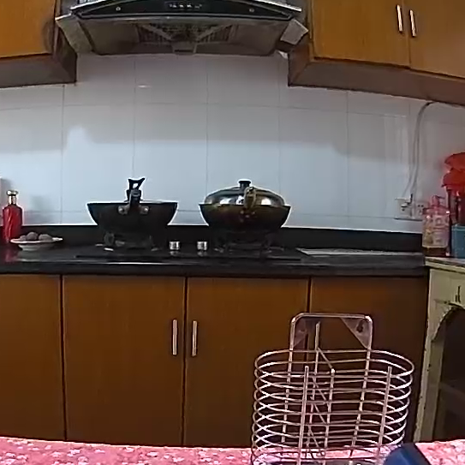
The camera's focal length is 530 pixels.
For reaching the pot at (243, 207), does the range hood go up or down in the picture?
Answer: Down
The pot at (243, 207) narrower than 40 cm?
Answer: Yes
